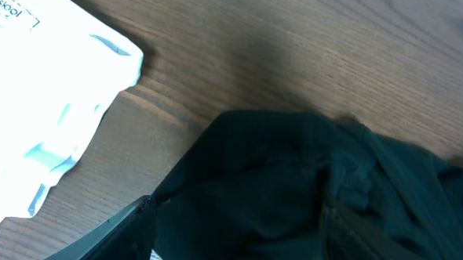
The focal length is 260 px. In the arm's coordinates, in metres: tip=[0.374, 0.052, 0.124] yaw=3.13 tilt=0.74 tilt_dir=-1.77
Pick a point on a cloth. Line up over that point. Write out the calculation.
Cloth: at (61, 63)
Going straight down, the gripper lands at: (209, 199)
Gap right in the image ~ -0.118 m
Gap up in the image ~ 0.099 m
Image right, in the arm's axes = (cos(yaw), sin(yaw)) = (cos(3.13), sin(3.13)) = (-1.000, 0.012)
Image up, in the arm's axes = (-sin(yaw), cos(yaw)) = (-0.012, -1.000)
Move = gap right * image right + gap up * image up = -0.118 * (-1.000, 0.012) + 0.099 * (-0.012, -1.000) = (0.117, -0.100) m
Target = tip + move = (0.374, 0.052) + (0.117, -0.100) = (0.491, -0.048) m
Length of the move = sqrt(0.117**2 + (-0.100)**2) = 0.154 m
Already lined up (within 0.02 m)? 0.154 >= 0.02, so no
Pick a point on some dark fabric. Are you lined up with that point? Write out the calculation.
Dark fabric: at (291, 186)
Going straight down, the gripper lands at: (209, 199)
Gap right in the image ~ 0.070 m
Gap up in the image ~ 0.010 m
Image right, in the arm's axes = (cos(yaw), sin(yaw)) = (cos(3.13), sin(3.13)) = (-1.000, 0.012)
Image up, in the arm's axes = (-sin(yaw), cos(yaw)) = (-0.012, -1.000)
Move = gap right * image right + gap up * image up = 0.070 * (-1.000, 0.012) + 0.010 * (-0.012, -1.000) = (-0.070, -0.009) m
Target = tip + move = (0.374, 0.052) + (-0.070, -0.009) = (0.304, 0.043) m
Length of the move = sqrt((-0.070)**2 + (-0.009)**2) = 0.071 m
Lined up (within 0.02 m)? 0.071 >= 0.02, so no
